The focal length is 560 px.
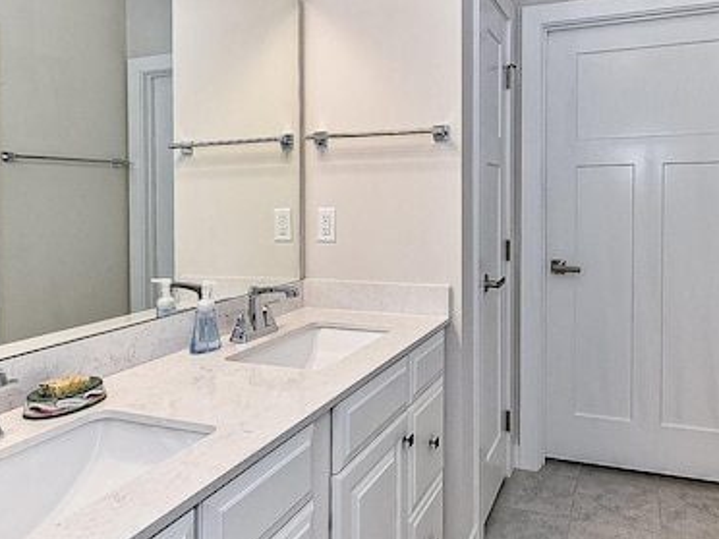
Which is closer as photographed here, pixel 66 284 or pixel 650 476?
pixel 66 284

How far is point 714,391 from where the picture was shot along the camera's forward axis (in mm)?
2238

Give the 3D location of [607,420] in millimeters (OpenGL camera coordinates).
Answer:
(1136, -683, -2475)

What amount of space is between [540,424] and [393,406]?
1.40m

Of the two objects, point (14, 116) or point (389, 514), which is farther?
point (389, 514)

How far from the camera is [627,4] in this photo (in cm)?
214

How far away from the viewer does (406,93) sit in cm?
175

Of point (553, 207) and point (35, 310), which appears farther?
point (553, 207)

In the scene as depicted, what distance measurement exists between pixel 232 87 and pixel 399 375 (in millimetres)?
998

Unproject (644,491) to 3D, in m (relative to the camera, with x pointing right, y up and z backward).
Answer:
(1.21, -0.93, -2.30)

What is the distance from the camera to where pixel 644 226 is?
2.30 meters

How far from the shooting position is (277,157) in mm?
1901

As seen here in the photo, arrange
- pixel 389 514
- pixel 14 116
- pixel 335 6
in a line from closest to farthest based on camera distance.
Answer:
pixel 14 116 → pixel 389 514 → pixel 335 6

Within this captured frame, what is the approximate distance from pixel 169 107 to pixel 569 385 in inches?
79.9

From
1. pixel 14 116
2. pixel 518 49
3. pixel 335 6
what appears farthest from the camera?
pixel 518 49

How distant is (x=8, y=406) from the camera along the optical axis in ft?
3.87

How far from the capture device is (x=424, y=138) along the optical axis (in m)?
1.73

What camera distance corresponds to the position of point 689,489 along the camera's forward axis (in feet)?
7.49

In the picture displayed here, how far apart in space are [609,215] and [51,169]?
2.07 metres

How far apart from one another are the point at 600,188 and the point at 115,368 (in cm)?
198

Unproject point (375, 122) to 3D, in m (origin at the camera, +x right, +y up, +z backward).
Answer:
(0.06, 0.49, -1.81)

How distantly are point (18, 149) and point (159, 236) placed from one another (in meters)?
0.39

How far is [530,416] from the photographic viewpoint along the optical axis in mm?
2549
